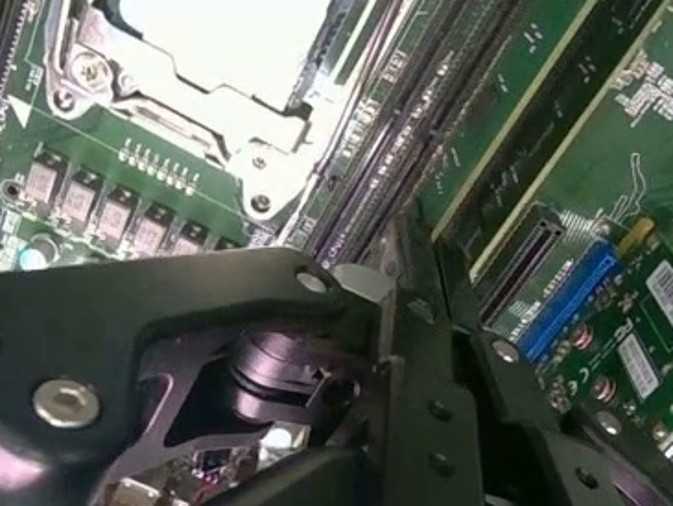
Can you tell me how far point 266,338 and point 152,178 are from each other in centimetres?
10.1

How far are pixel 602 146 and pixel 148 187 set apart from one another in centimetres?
11.9

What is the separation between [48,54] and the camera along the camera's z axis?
18.5 centimetres

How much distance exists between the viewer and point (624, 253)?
0.185 metres

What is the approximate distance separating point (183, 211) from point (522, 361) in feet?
0.360

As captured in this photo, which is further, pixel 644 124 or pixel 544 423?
pixel 644 124

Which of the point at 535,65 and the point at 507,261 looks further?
the point at 507,261

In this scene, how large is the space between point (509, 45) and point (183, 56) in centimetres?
7.7

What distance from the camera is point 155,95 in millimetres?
184

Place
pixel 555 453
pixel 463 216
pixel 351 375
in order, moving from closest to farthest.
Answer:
pixel 555 453, pixel 351 375, pixel 463 216

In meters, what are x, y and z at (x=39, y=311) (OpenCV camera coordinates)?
(-0.034, 0.007, 0.084)

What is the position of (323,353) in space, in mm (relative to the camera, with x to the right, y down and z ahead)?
(-2, 16, 117)

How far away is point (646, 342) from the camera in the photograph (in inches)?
6.14

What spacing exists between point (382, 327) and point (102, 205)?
0.360 feet

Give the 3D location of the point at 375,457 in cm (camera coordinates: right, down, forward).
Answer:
(0.5, 2.5, 8.7)

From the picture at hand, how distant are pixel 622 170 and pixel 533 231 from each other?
0.027 m

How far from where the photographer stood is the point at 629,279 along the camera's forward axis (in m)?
0.175

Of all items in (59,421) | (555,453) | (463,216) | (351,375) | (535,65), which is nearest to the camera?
(59,421)

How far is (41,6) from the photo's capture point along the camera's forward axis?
0.598 ft

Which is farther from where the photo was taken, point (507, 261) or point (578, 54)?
point (507, 261)

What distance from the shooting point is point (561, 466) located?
0.309ft

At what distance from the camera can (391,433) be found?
0.289 ft

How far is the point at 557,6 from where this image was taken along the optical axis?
161mm
